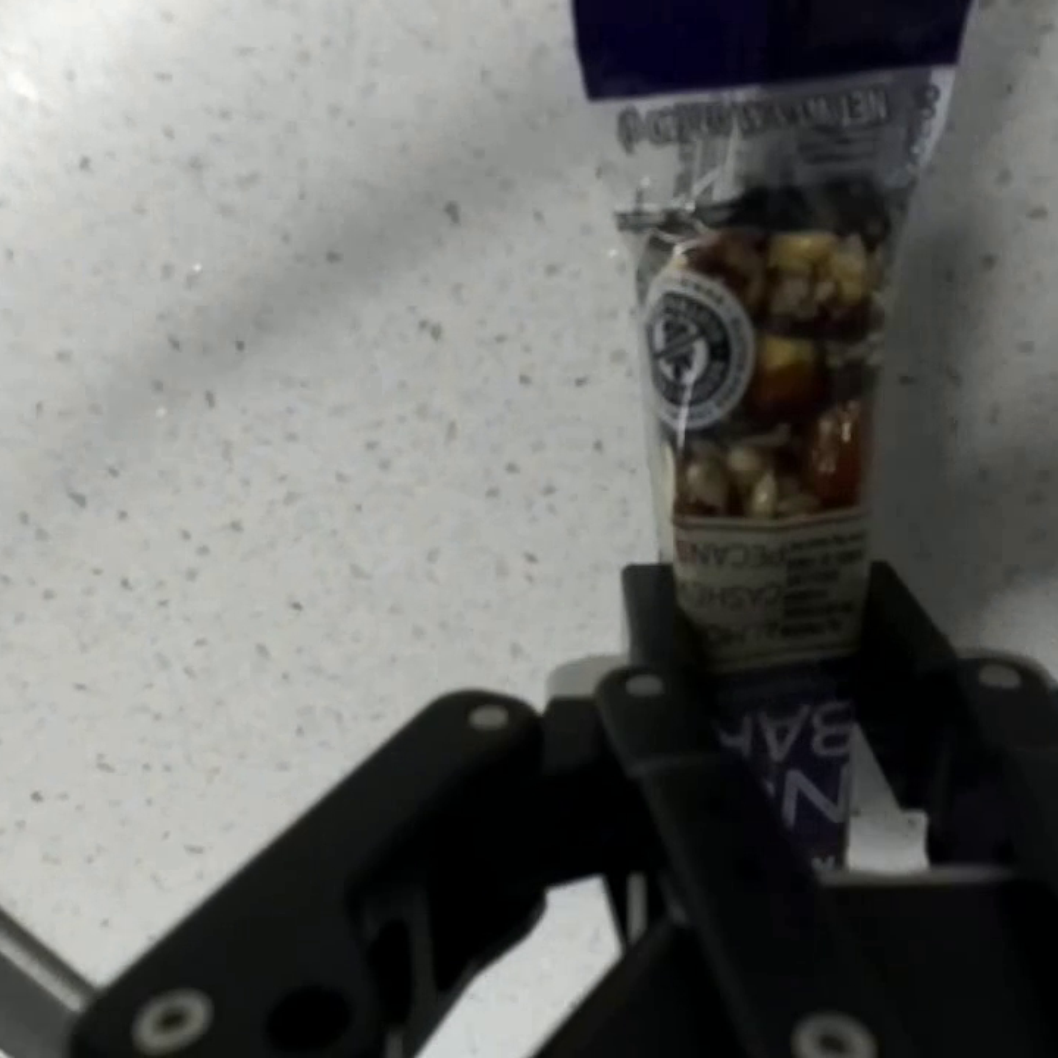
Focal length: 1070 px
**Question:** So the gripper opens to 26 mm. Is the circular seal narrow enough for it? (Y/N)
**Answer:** Y

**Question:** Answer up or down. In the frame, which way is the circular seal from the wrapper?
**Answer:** down

